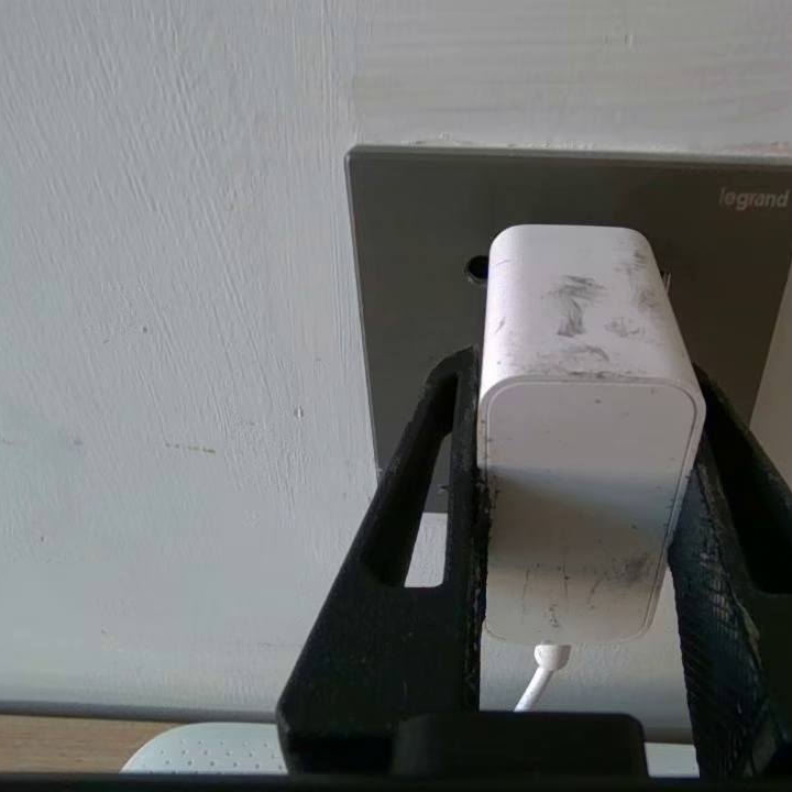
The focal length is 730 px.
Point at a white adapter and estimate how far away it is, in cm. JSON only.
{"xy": [590, 441], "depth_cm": 9.9}
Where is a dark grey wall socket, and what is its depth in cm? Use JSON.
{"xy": [749, 276], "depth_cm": 15.0}
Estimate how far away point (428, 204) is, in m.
0.143
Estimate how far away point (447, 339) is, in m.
0.154
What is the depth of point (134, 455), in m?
0.190
